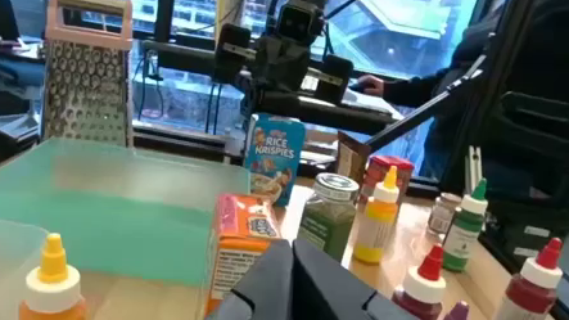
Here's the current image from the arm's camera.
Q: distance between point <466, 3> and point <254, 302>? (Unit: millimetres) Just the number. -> 2934
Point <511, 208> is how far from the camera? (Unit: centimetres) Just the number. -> 80.2
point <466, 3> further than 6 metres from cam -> No
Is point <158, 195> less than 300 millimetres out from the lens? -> No
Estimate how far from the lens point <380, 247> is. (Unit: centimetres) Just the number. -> 50.1
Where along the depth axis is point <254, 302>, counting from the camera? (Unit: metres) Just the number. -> 0.069
